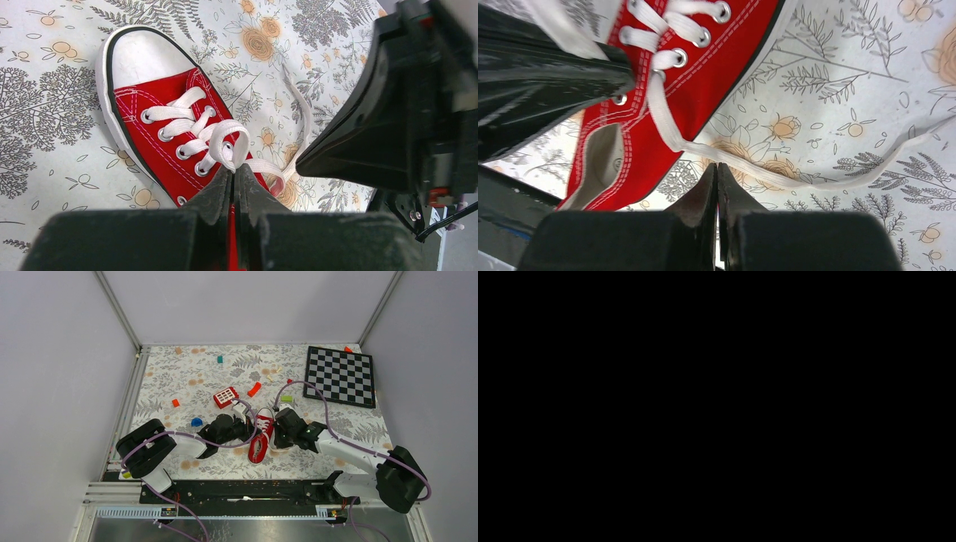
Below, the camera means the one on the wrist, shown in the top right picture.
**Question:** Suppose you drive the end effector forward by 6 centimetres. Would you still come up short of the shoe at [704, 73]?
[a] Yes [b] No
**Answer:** b

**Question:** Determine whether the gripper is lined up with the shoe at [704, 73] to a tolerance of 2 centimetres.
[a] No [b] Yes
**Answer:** a

